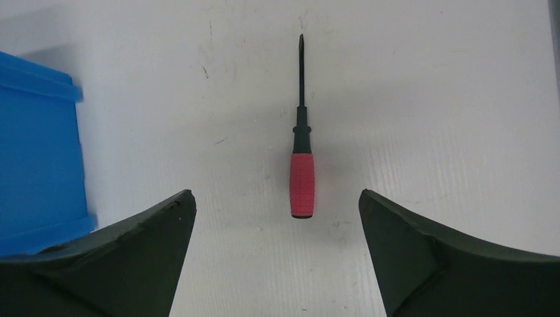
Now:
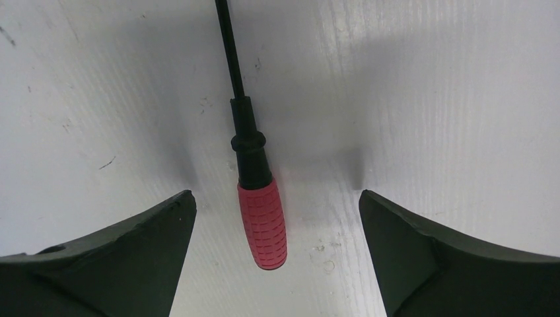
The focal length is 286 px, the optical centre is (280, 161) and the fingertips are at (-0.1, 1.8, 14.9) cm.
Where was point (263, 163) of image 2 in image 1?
[307, 141]
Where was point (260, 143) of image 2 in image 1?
[308, 130]
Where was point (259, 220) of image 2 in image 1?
[299, 173]
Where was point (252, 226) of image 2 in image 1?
[294, 177]
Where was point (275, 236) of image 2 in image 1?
[308, 188]
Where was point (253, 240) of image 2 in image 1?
[293, 188]
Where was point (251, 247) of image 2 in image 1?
[290, 195]
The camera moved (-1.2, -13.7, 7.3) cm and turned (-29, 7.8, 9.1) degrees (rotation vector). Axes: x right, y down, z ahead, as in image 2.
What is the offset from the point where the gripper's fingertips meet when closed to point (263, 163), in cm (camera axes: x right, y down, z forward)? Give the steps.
Match in image 1: (307, 141)
Lens distortion: small
Without the rotation = (307, 141) rotated by (29, -7.8, -9.1) degrees = (251, -26)
Parallax in y = -26 - 163 = -189 px
Pixels from centre = -26 - 161 = -187 px
Depth = (focal length * move down - pixels from centre * move ahead) / parallax = (286 * (-13.7) - (-187) * 7.3) / (-189) = (-3918.2 - (-1365.1)) / (-189) = -2553.1 / (-189) = 13.5 cm
Right of the camera = (x - centre x) * depth / focal length = (263 - 280) * 13.5 / 286 = -0.8 cm
Down from the camera = (y - centre y) * depth / focal length = (163 - 161) * 13.5 / 286 = 0.1 cm
Offset = (right, down, depth) - fingertips = (-0.8, 0.1, 13.5) - (-0.1, 1.8, 14.9) = (-0.7, -1.7, -1.4) cm
If I closed now, would that point be between the fingertips? no
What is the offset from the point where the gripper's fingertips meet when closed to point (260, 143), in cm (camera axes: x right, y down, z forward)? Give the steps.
Match in image 1: (308, 130)
Lens distortion: small
Without the rotation = (308, 130) rotated by (29, -7.8, -9.1) degrees = (250, -42)
Parallax in y = -42 - 143 = -185 px
Pixels from centre = -42 - 161 = -203 px
Depth = (focal length * move down - pixels from centre * move ahead) / parallax = (286 * (-13.7) - (-203) * 7.3) / (-185) = (-3918.2 - (-1481.9)) / (-185) = -2436.3 / (-185) = 13.2 cm
Right of the camera = (x - centre x) * depth / focal length = (260 - 280) * 13.2 / 286 = -0.9 cm
Down from the camera = (y - centre y) * depth / focal length = (143 - 161) * 13.2 / 286 = -0.8 cm
Offset = (right, down, depth) - fingertips = (-0.9, -0.8, 13.2) - (-0.1, 1.8, 14.9) = (-0.8, -2.6, -1.7) cm
If I closed now, would that point be between the fingertips? no
